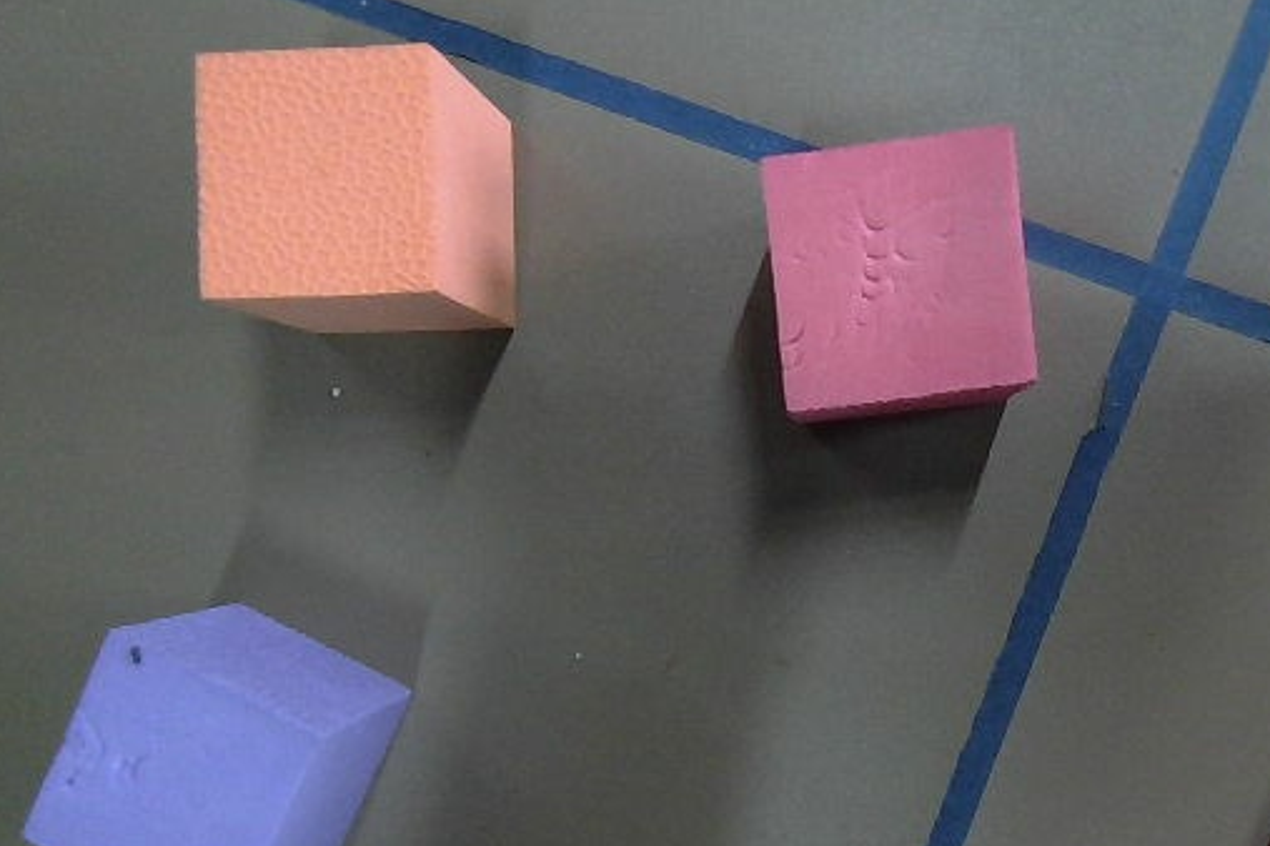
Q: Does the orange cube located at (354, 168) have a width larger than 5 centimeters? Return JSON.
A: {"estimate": true}
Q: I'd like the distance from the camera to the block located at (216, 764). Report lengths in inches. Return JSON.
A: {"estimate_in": 11}
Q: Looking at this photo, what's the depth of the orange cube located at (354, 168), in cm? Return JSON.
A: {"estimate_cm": 28}
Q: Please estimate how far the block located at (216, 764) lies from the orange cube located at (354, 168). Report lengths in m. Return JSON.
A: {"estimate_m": 0.15}
